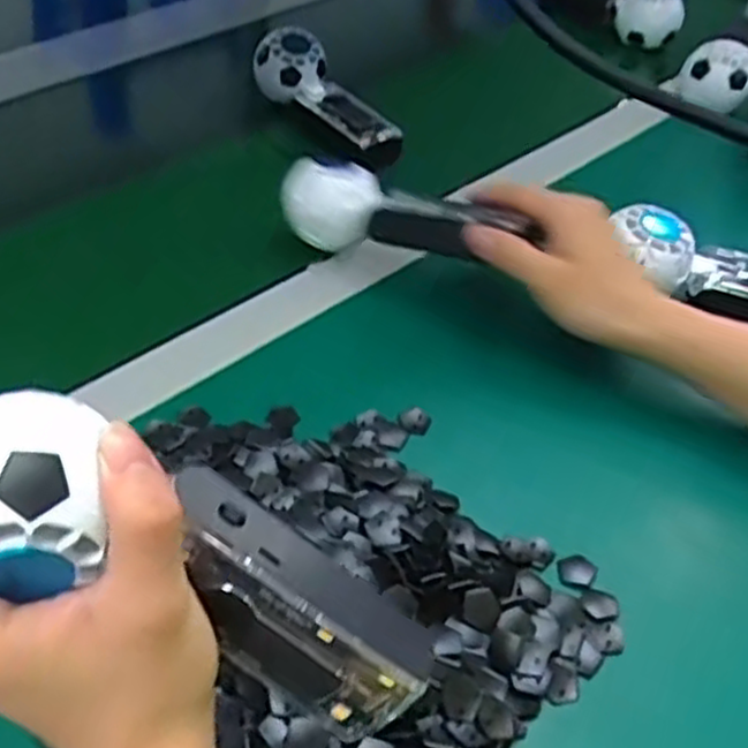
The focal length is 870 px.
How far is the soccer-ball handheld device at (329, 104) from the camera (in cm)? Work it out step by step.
Edge pixels: (263, 36), (382, 169)
Real size ≈ 15.6 cm
Size in pixels = √((382 − 263)² + (169 − 36)²) = 178 px
Depth = focal length × real size ÷ size in pixels = 870 × 15.6 ÷ 178 = 76.2 cm
